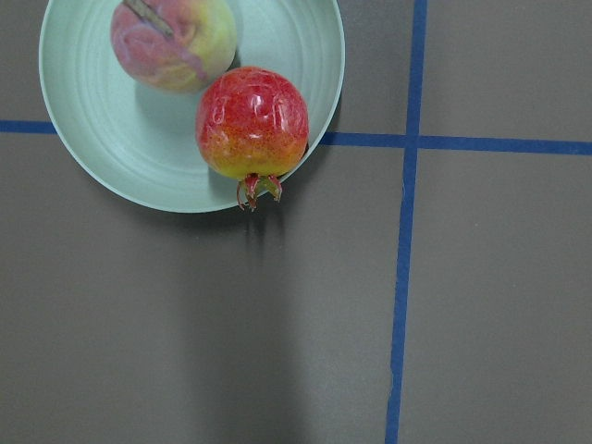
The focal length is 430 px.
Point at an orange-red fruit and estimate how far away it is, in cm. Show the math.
Position in the image: (252, 122)
Endpoints: (217, 80), (287, 172)
Span in the image = √((287 − 217)² + (172 − 80)²) = 116 px
Real span ≈ 7.6 cm
Distance from the camera = focal length × real span / span in the image = 430 × 7.6 / 116 = 28.2 cm
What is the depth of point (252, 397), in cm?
35.6
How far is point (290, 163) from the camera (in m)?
0.29
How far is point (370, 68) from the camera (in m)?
0.34
